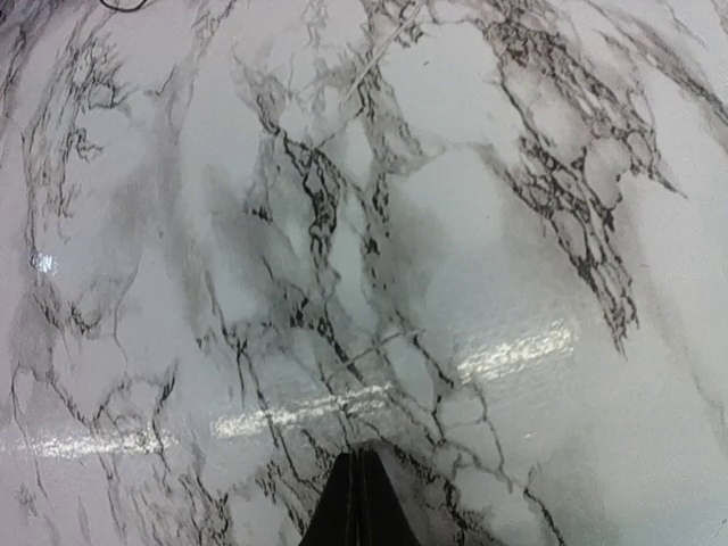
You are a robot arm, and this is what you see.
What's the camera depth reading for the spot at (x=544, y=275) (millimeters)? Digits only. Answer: 100
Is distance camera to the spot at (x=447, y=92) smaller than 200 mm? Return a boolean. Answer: true
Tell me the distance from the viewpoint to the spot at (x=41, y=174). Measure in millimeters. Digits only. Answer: 149
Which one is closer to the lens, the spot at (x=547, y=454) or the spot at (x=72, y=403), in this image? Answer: spot at (x=547, y=454)
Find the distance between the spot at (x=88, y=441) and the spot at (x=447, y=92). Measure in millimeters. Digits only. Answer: 177
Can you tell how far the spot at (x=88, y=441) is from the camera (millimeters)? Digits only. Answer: 112
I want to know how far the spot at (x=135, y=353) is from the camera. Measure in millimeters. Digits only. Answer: 116
